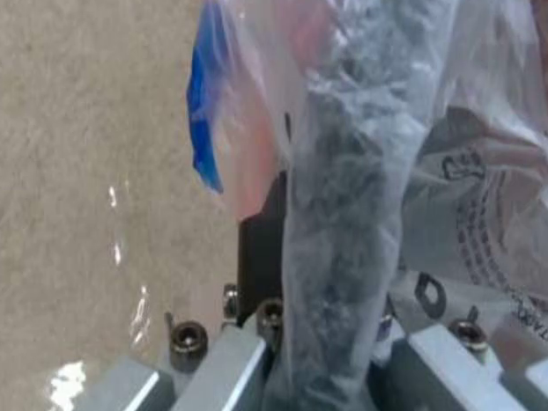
Prompt: Give an estimate of the distance between pixel <63, 55> and pixel <175, 94>.
A) 7.0 cm
B) 11.9 cm
C) 2.5 cm
D) 4.2 cm
Response: B)

Prompt: camera to pixel <173, 295> distance pls
A) 42.4 cm
B) 318.9 cm
C) 162.8 cm
D) 83.1 cm
Response: A)

Prompt: What's the camera depth reading for pixel <63, 55>?
A) 71.4 cm
B) 44.0 cm
Response: B)

Prompt: Which object, pixel <175, 94> or pixel <37, 272>, has more distance to the camera?
A) pixel <175, 94>
B) pixel <37, 272>
Response: A)

Prompt: Please tell me the depth of pixel <94, 279> as seen from the camera.
A) 61.8 cm
B) 40.9 cm
C) 93.4 cm
D) 141.1 cm
Response: B)

Prompt: How far off is pixel <113, 168> from whoever took this picture?
A) 19.8 cm
B) 43.2 cm
C) 4.1 cm
D) 9.1 cm
Response: B)

Prompt: Next, the distance between pixel <37, 272> and pixel <94, 279>.
A) 1.1 cm
B) 3.1 cm
C) 1.9 cm
D) 5.3 cm
Response: D)

